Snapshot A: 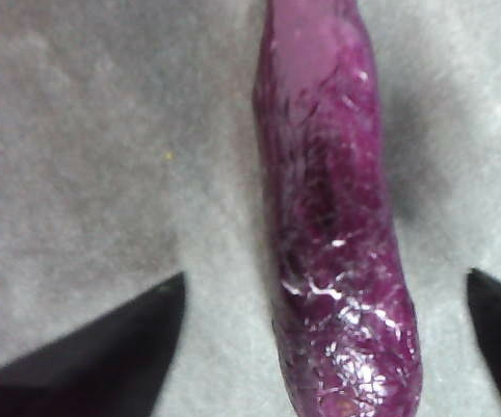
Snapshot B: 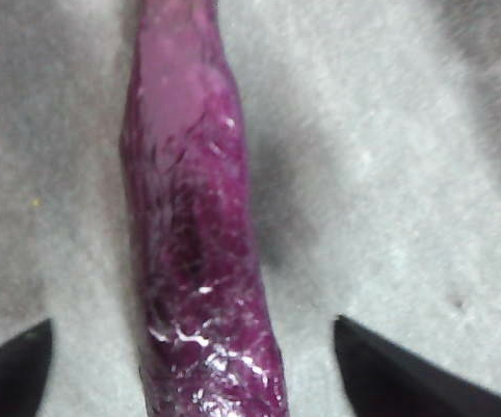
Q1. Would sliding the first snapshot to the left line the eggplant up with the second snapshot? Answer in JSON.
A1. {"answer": "yes"}

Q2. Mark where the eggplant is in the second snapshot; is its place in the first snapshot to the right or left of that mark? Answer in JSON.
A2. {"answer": "right"}

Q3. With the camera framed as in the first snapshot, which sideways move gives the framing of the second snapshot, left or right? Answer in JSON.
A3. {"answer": "right"}

